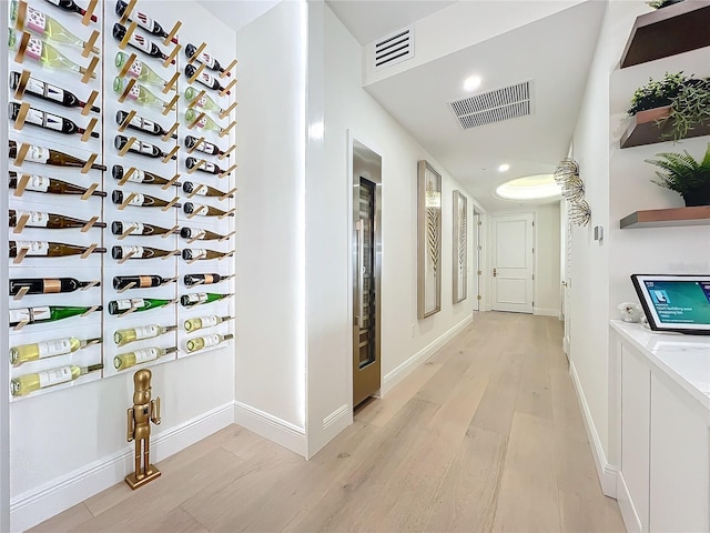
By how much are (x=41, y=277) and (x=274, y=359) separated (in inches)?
48.1

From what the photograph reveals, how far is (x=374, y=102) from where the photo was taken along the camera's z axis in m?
2.59

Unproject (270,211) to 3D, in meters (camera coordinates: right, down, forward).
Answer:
(-0.57, -0.37, 2.01)

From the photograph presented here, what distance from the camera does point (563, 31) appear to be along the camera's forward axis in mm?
1784

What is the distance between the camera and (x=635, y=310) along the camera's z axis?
4.67 feet

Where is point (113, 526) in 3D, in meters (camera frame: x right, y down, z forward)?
(-1.05, 1.14, 1.32)

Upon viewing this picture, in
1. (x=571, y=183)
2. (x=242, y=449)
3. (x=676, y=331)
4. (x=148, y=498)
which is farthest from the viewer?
(x=571, y=183)

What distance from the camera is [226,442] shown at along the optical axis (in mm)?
1966

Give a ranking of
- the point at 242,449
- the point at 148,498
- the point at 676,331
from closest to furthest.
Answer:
the point at 676,331 < the point at 148,498 < the point at 242,449

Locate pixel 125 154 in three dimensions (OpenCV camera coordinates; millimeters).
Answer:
(-1236, -601, 1628)

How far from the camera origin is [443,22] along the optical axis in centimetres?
202

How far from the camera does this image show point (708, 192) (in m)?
1.23

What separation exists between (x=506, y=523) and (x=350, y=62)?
2882 mm

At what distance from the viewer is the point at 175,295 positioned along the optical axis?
186 cm

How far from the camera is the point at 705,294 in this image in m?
1.28

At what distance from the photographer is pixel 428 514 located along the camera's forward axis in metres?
1.39

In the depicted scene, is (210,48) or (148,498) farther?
(210,48)

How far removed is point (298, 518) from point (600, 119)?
2606 mm

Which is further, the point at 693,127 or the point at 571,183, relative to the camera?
the point at 571,183

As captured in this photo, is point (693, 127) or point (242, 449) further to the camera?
point (242, 449)

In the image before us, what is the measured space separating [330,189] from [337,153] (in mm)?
287

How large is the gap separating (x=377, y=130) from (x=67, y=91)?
1996 mm

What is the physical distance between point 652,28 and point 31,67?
105 inches
